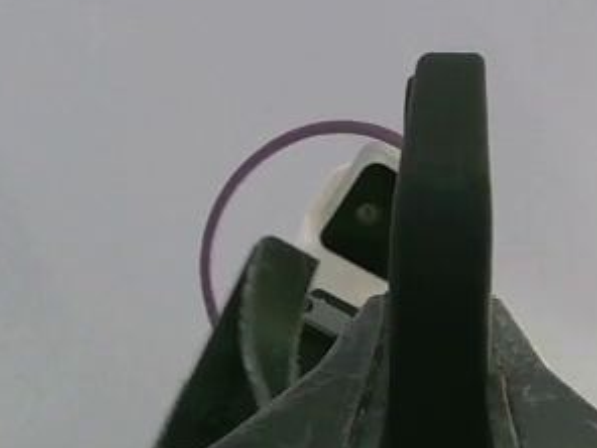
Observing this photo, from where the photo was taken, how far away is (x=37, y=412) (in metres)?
0.867

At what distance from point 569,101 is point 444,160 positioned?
0.807 m

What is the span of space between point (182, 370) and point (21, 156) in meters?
0.248

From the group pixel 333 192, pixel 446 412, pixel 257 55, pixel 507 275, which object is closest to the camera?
pixel 446 412

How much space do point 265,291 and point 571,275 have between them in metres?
0.680

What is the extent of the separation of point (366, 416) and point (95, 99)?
770 mm

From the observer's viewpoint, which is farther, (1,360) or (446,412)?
(1,360)

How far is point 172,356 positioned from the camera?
0.872 meters

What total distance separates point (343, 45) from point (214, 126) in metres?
0.144

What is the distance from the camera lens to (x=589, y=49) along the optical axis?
855 millimetres

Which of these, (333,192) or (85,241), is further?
(85,241)

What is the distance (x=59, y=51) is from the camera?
81.8 centimetres

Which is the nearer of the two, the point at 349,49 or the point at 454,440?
the point at 454,440

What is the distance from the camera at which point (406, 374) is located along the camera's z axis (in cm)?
10.2

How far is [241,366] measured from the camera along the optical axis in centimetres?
27.4

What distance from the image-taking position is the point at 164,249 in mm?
855

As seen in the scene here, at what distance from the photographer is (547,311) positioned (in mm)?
899

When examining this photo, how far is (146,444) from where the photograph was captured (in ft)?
2.896

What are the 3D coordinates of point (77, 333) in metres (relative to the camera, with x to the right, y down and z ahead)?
(-0.200, 0.102, 0.860)

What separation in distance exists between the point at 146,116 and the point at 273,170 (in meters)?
0.126

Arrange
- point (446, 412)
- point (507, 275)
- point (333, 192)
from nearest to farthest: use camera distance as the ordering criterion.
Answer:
point (446, 412) < point (333, 192) < point (507, 275)

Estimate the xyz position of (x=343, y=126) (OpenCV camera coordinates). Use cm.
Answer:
(4.7, -9.6, 85.0)

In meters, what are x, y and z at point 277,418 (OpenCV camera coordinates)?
(-0.002, 0.020, 0.093)
